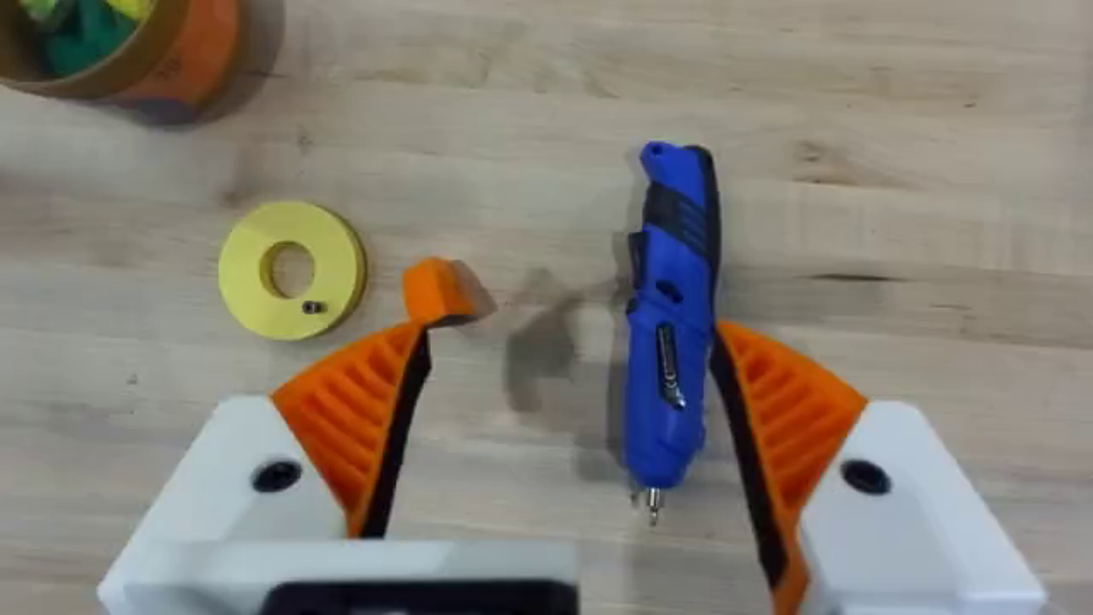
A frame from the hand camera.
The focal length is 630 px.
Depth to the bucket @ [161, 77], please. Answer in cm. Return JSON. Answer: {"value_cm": 35.0}
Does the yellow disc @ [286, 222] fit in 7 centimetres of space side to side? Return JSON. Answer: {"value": false}
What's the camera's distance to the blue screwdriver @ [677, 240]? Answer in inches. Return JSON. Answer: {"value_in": 14.4}
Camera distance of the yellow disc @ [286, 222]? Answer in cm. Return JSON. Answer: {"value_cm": 39.5}
